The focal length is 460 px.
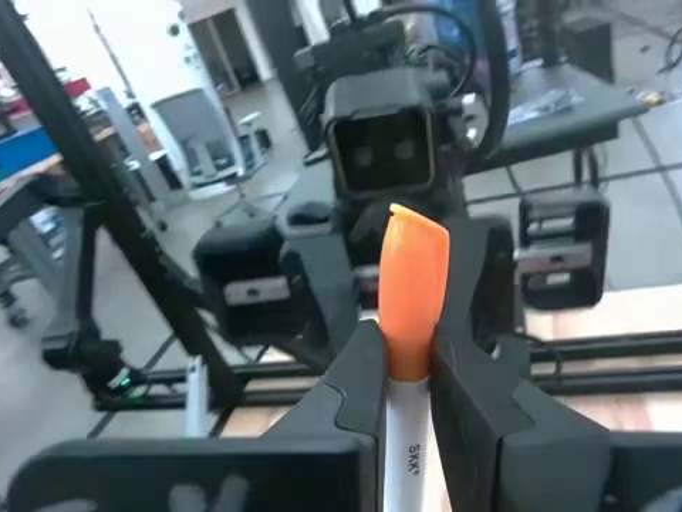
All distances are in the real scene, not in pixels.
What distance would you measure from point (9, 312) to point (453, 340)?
3.955 meters

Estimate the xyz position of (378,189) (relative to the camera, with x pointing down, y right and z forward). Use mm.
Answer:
(-30, 17, 207)

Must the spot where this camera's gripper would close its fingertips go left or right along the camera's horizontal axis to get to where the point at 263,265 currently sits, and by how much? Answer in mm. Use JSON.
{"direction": "left", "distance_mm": 50}

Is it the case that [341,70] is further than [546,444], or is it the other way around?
[341,70]

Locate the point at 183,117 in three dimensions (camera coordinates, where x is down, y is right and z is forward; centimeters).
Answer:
(-93.8, -105.9, 316.2)

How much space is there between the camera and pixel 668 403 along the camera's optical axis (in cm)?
46.2

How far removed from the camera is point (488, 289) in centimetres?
18.8

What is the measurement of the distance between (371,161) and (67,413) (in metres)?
2.592

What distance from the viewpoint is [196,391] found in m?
0.630

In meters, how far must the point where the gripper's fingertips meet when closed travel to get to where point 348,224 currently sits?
0.110

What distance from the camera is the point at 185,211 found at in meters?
4.286

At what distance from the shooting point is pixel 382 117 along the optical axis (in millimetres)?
187

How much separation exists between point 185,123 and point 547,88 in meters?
2.702

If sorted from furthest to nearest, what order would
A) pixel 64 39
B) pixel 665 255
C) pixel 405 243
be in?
1. pixel 64 39
2. pixel 665 255
3. pixel 405 243

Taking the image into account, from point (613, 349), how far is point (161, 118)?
129.89 inches

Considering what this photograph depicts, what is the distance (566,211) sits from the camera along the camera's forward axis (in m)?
0.191

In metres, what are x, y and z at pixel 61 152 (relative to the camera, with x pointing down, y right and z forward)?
(-0.109, -0.296, 0.499)

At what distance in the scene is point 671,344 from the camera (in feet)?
1.659

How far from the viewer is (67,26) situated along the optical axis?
3.888 metres

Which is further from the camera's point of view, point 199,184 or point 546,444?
point 199,184

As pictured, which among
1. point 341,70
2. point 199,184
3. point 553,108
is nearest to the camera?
point 341,70

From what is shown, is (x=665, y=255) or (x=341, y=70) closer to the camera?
(x=341, y=70)

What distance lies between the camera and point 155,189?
4396 millimetres

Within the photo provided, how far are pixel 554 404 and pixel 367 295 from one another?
14.6 cm

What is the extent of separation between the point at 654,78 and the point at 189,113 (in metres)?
3.521

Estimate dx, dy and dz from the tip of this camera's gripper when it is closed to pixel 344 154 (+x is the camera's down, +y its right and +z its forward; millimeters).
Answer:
(-63, -13, 90)

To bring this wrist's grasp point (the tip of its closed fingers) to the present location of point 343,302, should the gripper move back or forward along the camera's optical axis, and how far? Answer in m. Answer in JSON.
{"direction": "forward", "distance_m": 0.069}
